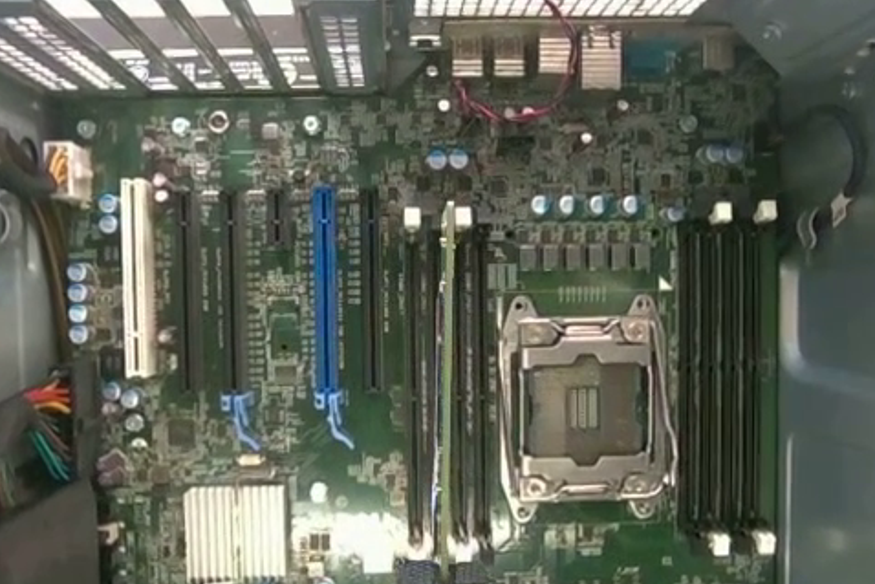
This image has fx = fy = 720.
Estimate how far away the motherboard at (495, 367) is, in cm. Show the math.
True size ~ 30.7 cm
Edge pixels: (102, 378), (774, 360)
Apparent size = sqrt((774 - 102)**2 + (378 - 360)**2) = 672 px
Distance from the camera = focal length * true size / apparent size = 720 * 30.7 / 672 = 32.9 cm
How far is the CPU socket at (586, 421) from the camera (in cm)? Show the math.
True size ~ 8.3 cm
Edge pixels: (585, 318), (588, 499)
Apparent size = sqrt((588 - 585)**2 + (499 - 318)**2) = 181 px
Distance from the camera = focal length * true size / apparent size = 720 * 8.3 / 181 = 33.0 cm
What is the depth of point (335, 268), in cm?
32.2
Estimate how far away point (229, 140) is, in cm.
32.4
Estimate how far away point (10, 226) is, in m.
0.282
